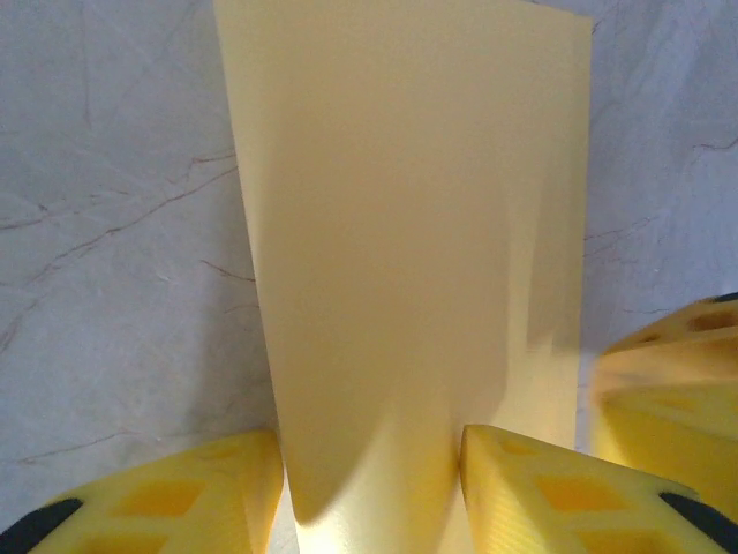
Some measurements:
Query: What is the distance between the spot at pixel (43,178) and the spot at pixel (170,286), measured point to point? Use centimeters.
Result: 2.5cm
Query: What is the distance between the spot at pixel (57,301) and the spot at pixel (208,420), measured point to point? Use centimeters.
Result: 3.3cm
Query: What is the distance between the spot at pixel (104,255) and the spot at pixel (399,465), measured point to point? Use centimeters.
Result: 7.3cm
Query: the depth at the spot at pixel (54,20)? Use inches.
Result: 2.5in
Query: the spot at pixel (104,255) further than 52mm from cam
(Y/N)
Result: Y
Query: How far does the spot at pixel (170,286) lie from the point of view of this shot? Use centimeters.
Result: 7.8cm
